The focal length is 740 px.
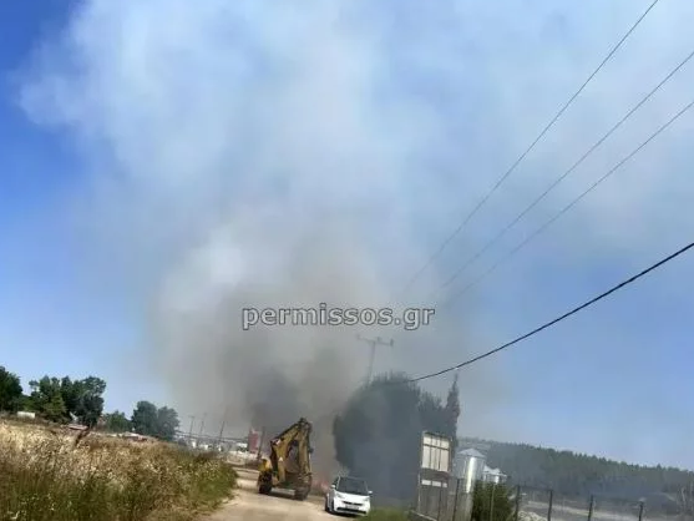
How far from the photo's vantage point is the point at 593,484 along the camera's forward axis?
45.4m

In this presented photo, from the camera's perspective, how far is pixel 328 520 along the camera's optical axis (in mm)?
23193

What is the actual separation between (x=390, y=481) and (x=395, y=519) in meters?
26.7

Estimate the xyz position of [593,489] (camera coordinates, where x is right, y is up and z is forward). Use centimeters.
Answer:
(1415, -1314, 4252)

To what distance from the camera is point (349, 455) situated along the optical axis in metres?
54.1

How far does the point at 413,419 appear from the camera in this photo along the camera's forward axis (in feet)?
179

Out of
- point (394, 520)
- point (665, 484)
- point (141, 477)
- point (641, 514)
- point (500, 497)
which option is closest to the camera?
point (641, 514)

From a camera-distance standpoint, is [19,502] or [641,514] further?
[641,514]

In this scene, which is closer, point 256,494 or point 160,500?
point 160,500

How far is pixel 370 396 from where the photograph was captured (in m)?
53.2

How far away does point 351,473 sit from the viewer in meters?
53.3

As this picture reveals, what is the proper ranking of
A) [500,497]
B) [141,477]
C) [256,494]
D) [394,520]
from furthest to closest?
1. [256,494]
2. [394,520]
3. [500,497]
4. [141,477]

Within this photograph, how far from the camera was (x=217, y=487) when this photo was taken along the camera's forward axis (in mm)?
26122

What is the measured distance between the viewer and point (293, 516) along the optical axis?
2187 cm

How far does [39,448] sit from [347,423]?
140 ft

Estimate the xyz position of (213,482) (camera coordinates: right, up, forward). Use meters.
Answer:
(-4.76, -7.96, 26.58)

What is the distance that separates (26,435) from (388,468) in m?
36.1

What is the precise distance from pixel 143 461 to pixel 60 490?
9.25m

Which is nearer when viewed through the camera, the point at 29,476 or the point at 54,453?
the point at 29,476

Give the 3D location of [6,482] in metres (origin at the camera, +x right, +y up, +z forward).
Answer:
(-4.69, -3.07, 10.26)

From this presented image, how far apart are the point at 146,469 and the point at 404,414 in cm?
3874

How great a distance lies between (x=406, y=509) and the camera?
30.5m

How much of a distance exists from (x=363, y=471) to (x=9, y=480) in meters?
43.0
